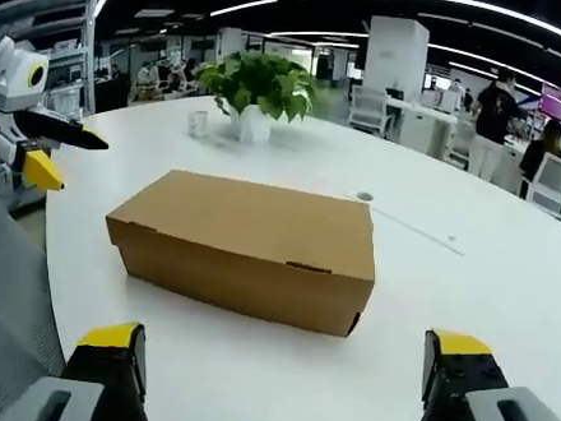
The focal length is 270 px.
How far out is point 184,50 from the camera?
18.050ft

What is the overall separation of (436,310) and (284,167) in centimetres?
49.5

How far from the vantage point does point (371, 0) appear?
12.515 feet

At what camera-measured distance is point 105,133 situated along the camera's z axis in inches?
36.00

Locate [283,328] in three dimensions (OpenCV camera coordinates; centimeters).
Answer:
(0.3, 12.9, 27.7)

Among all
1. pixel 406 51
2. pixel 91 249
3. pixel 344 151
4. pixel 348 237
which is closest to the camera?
pixel 348 237

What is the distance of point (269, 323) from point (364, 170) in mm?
561

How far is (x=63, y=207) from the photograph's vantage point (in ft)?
1.419

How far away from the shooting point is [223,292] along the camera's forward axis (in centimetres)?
27.5

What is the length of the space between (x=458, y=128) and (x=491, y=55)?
4.009 meters

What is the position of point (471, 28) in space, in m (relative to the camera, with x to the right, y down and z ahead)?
(3.823, -3.617, 3.452)

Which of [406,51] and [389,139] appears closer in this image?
[389,139]

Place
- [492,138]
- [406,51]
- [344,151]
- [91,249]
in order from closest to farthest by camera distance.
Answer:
1. [91,249]
2. [344,151]
3. [492,138]
4. [406,51]

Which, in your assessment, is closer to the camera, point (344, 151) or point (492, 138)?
point (344, 151)

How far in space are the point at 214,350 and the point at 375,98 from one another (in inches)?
137.35

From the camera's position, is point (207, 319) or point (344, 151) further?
point (344, 151)

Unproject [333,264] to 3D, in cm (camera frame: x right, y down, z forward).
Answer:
(4.7, 4.9, 23.5)

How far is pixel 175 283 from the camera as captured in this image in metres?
0.293

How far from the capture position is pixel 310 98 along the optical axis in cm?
79.0

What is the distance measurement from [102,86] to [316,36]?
4850mm

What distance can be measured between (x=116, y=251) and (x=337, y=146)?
0.767m

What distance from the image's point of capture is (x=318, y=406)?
0.197 m

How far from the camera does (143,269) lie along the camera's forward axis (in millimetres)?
297
